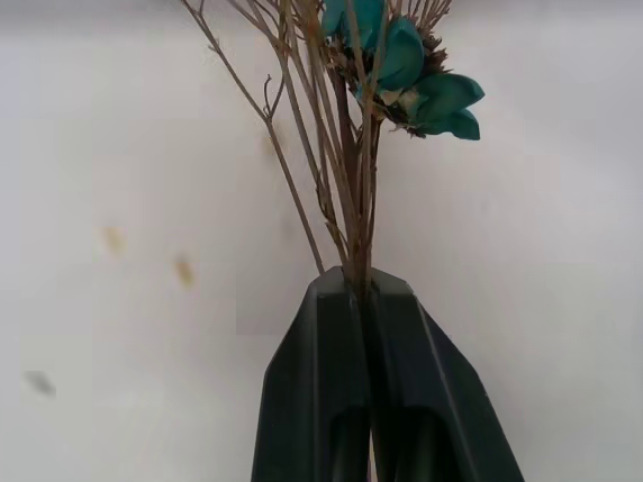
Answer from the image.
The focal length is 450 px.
Which has the larger depth value, pixel column 415, row 46 or pixel column 166, row 272? Reply in plain English. It would be pixel column 166, row 272.
Give the depth of pixel column 377, row 85 relative to the camera. I need it in cm. Reply in plain English. Close to 10.0 cm.
is pixel column 41, row 396 more distant from the lens than pixel column 416, row 115
Write 1 for yes and 0 for no. 1
From where this photo was taken, how far away is pixel column 369, row 293 (cm)? Reply in plain English. Around 8.2 cm.
Q: distance between pixel column 377, row 85 and pixel column 342, row 83 (cm)? Reply in plain English. Just about 0.8 cm.
Estimate the camera's range to pixel column 342, row 83. I need it in cm. Reply in plain English. Somewhere near 10.1 cm.
